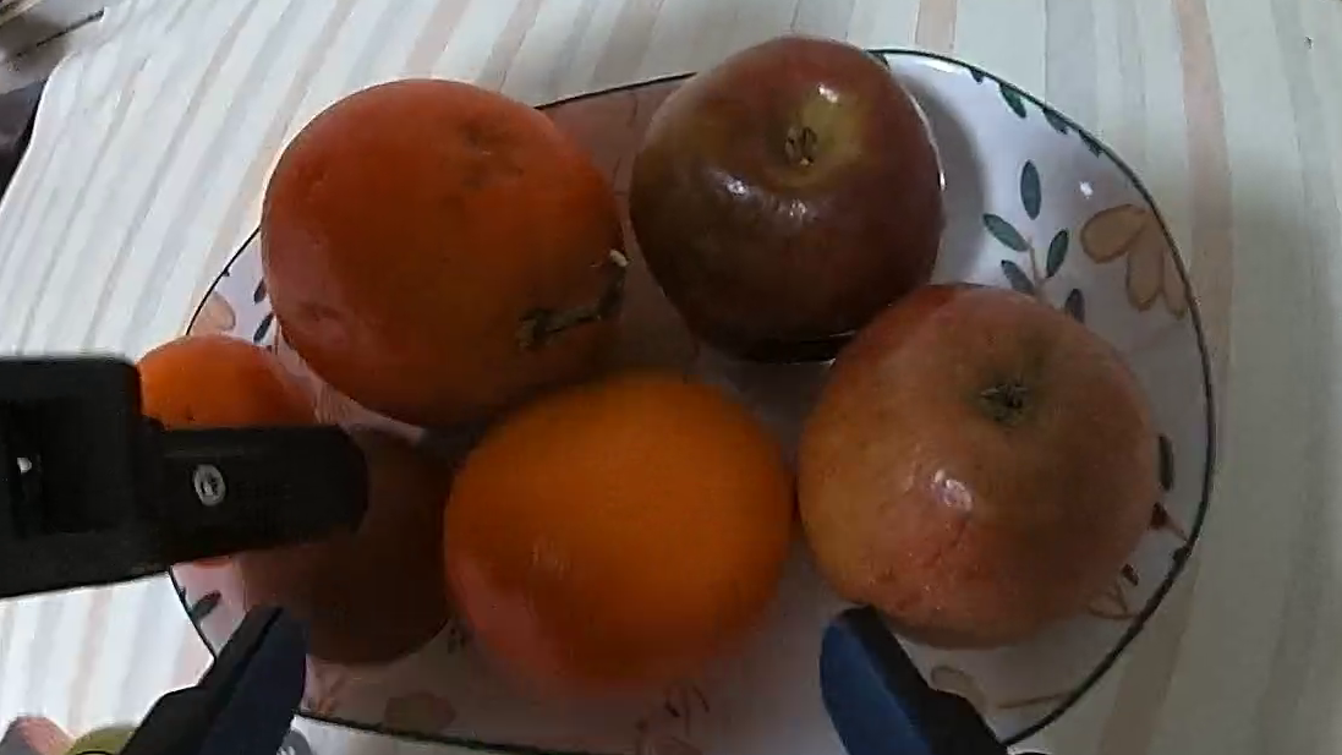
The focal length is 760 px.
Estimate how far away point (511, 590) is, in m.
0.119
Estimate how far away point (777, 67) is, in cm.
12.3
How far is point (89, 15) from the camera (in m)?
0.442
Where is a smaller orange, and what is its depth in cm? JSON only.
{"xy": [615, 529], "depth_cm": 11.9}
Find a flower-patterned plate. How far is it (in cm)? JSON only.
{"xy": [1051, 213], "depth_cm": 14.1}
